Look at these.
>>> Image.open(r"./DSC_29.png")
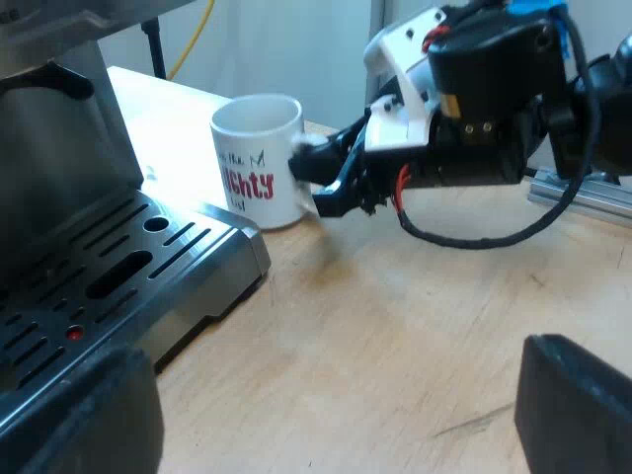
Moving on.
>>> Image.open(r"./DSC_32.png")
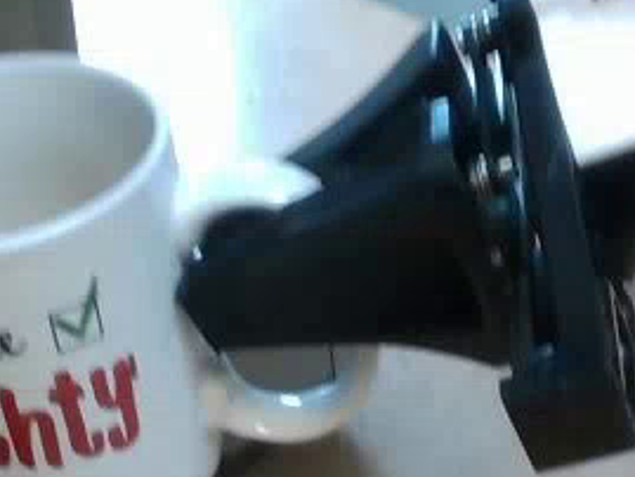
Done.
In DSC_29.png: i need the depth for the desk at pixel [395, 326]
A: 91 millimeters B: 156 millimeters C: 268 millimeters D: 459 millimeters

D

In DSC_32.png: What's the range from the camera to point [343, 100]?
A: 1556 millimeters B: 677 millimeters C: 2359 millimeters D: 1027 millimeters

B

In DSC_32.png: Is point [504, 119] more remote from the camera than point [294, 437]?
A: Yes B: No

B

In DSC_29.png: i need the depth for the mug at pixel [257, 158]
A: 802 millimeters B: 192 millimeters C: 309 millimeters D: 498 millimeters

D

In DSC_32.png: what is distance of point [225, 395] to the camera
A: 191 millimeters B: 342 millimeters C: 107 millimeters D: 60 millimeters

B

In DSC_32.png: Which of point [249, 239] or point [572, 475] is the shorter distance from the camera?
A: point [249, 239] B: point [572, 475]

A

